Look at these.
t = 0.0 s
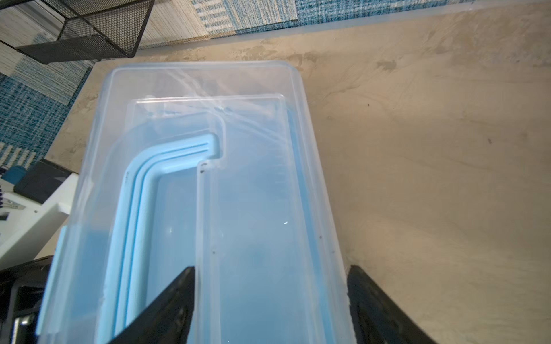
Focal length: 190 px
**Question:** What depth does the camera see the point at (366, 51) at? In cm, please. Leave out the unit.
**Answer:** 26.3

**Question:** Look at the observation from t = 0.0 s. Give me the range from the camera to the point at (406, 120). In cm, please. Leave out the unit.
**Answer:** 21.8

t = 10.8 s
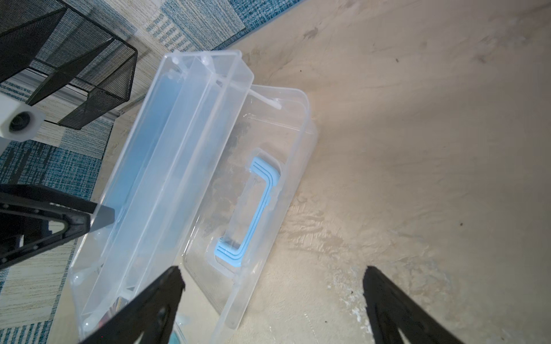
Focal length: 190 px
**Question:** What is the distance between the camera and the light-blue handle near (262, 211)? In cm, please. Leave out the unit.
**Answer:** 24.0

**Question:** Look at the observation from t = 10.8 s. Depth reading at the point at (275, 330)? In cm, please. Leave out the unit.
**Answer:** 19.9

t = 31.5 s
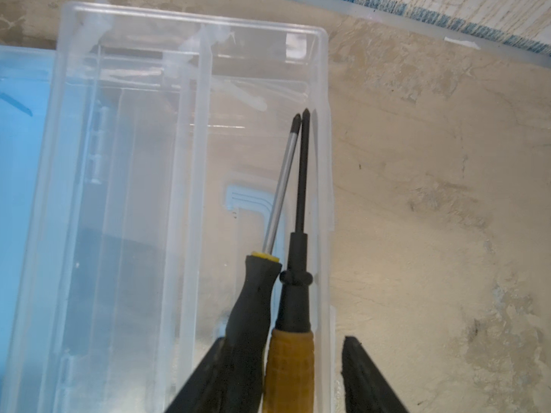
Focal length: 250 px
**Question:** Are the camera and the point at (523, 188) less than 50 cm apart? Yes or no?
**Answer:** yes

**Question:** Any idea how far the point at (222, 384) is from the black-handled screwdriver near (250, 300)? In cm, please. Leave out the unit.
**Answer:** 3.3

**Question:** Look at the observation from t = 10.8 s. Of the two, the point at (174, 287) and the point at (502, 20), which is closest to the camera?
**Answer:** point at (174, 287)

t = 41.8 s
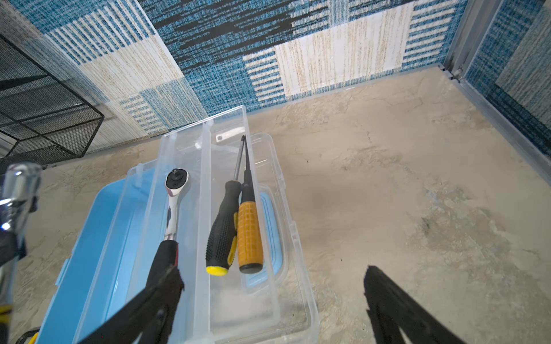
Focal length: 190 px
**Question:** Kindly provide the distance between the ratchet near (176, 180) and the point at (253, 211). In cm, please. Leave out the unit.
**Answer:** 10.9

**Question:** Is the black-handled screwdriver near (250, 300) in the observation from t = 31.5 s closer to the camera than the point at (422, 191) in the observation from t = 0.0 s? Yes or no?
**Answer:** yes

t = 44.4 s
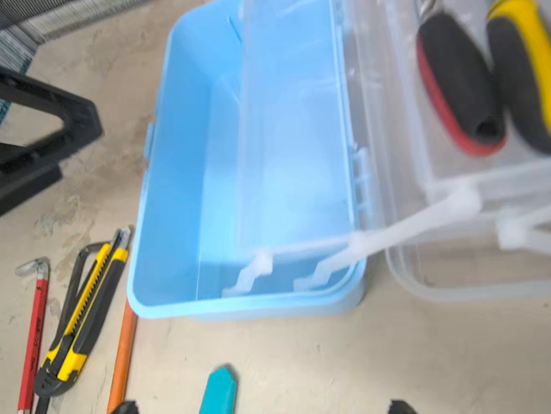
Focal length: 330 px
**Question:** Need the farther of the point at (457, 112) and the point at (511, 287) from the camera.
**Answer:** point at (511, 287)

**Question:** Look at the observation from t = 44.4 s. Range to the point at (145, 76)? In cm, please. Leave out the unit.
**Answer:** 45.5

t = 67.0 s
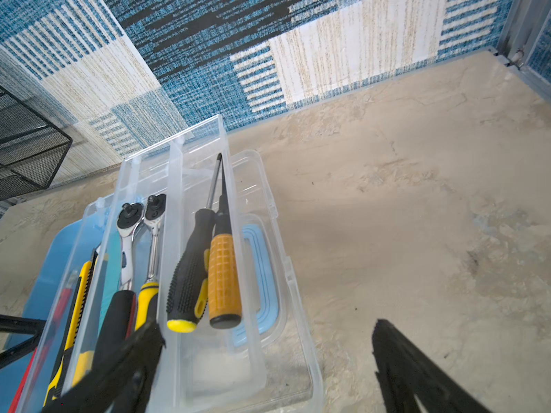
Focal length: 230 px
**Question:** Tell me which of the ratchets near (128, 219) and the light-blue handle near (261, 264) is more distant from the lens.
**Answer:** light-blue handle

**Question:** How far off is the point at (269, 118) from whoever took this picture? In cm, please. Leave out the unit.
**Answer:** 45.1

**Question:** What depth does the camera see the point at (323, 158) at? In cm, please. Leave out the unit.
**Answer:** 34.1

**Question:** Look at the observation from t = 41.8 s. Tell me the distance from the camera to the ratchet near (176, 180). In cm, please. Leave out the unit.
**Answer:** 22.5

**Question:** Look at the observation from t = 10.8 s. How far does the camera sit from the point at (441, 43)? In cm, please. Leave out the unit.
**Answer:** 18.5

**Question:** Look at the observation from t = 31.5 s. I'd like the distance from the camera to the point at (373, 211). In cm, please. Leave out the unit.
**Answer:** 24.7

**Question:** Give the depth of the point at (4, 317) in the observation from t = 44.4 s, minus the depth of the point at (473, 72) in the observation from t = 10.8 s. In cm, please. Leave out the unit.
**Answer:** 20.2

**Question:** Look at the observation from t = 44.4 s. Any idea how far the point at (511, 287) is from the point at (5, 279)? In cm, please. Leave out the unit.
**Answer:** 52.1

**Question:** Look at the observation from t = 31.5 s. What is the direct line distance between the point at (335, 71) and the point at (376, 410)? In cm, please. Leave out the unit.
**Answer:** 28.0

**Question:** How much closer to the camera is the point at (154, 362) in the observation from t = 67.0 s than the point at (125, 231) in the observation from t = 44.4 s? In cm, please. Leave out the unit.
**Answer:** 24.7

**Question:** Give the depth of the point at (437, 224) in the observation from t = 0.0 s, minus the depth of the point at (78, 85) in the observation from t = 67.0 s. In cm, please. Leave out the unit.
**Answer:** -23.9

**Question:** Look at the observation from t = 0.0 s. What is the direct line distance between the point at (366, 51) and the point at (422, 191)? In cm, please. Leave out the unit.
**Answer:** 18.5

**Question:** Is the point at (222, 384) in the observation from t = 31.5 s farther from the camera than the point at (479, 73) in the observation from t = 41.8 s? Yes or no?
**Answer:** no

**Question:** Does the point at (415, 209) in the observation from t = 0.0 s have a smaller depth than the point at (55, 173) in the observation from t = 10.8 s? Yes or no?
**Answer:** yes

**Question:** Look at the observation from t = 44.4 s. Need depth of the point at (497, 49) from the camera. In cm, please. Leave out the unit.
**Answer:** 13.0

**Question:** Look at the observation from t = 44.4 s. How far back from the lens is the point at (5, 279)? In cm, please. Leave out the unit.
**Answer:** 39.6

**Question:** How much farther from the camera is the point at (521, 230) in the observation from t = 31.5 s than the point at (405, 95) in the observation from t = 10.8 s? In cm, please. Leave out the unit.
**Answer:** 6.1

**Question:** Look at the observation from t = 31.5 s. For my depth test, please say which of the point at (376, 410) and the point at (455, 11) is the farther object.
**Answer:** point at (455, 11)

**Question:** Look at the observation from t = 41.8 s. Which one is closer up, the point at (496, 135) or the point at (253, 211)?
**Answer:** point at (253, 211)

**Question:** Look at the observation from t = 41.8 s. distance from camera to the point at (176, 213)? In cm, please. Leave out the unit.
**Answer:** 20.4

